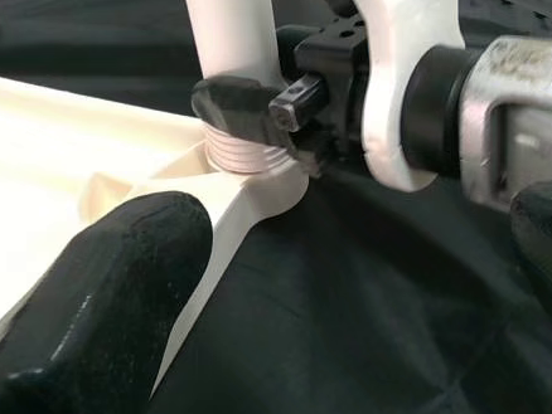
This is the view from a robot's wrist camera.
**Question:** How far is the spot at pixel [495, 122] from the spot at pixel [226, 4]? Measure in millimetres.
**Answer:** 106

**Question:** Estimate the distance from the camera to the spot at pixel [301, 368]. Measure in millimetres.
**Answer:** 219

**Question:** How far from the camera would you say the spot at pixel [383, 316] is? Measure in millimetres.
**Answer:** 226

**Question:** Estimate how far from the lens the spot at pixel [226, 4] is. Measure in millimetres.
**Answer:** 188

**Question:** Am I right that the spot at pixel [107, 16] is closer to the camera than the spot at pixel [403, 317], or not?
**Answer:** no

